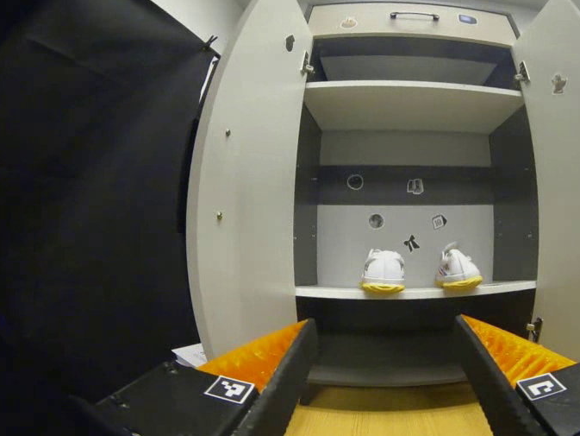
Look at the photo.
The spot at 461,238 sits 59 cm from the camera.
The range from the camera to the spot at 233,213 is 29 cm.
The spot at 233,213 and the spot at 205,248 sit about 6 cm from each other.
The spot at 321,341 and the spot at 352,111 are 59 cm apart.
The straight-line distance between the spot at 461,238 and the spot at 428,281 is 15 cm.
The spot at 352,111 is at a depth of 58 cm.
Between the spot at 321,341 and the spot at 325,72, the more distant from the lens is the spot at 325,72.
